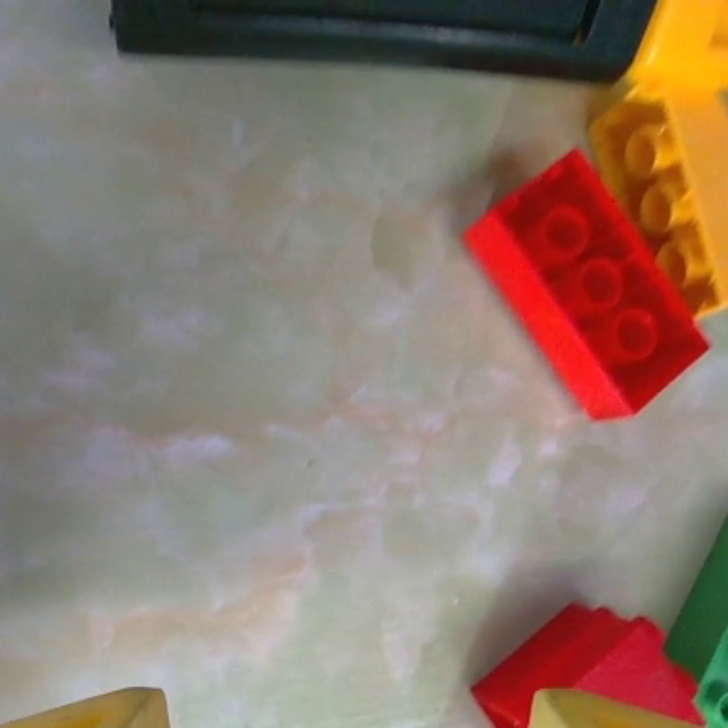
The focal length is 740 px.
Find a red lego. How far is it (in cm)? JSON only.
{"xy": [571, 263], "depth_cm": 19.1}
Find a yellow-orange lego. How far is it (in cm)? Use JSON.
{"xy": [667, 145], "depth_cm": 19.2}
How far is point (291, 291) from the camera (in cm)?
19.1
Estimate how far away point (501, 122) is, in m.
0.209
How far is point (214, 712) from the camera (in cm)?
18.1
